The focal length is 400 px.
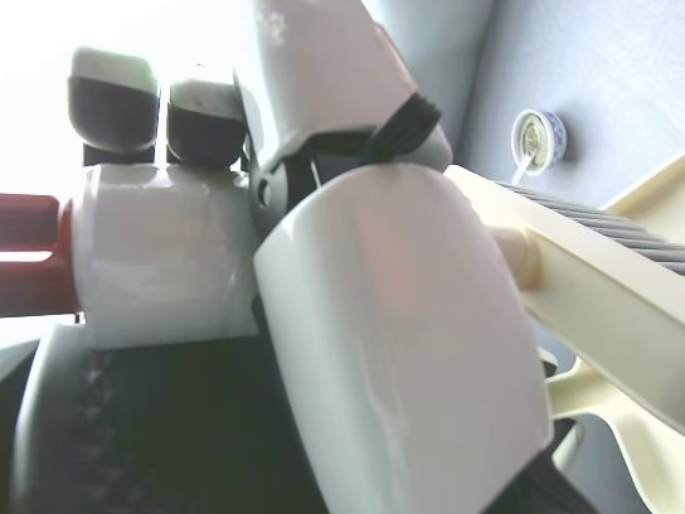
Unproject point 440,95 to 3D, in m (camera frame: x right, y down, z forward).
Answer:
(0.080, -0.133, 0.341)

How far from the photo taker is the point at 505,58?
0.974 feet

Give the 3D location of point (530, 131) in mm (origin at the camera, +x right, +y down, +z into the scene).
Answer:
(125, -83, 275)

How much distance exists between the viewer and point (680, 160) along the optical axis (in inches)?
7.68

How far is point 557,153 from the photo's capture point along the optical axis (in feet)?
0.852

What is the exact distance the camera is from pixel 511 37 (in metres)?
0.286

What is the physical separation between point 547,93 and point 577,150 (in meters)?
0.044

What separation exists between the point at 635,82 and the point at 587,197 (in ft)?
0.236

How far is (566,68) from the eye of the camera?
0.250 metres

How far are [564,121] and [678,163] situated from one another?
0.259 feet

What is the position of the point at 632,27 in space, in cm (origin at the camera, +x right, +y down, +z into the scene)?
(14.4, -11.4, 20.2)

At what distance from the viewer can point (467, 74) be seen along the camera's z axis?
33.2 centimetres

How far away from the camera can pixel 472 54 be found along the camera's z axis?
318 mm

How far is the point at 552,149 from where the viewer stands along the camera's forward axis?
25.8 centimetres

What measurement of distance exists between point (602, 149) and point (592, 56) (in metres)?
0.052

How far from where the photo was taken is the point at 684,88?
0.186 metres
